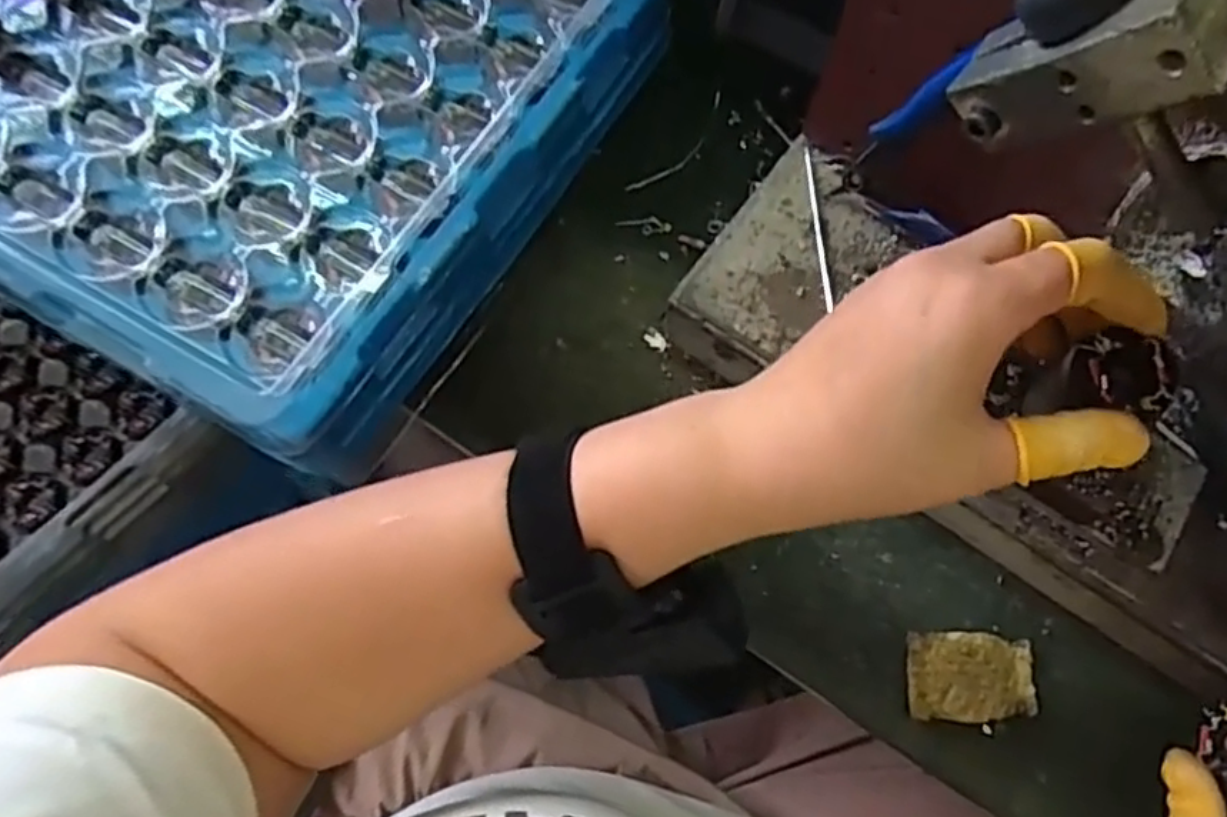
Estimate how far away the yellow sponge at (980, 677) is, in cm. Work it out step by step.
Edges: (905, 679), (1034, 679)
Real size: about 5.3 cm
Size in pixels = 1034 - 905 = 129 px
Focal length: about 860 px
Depth = focal length * real size / size in pixels = 860 * 5.3 / 129 = 35.3 cm
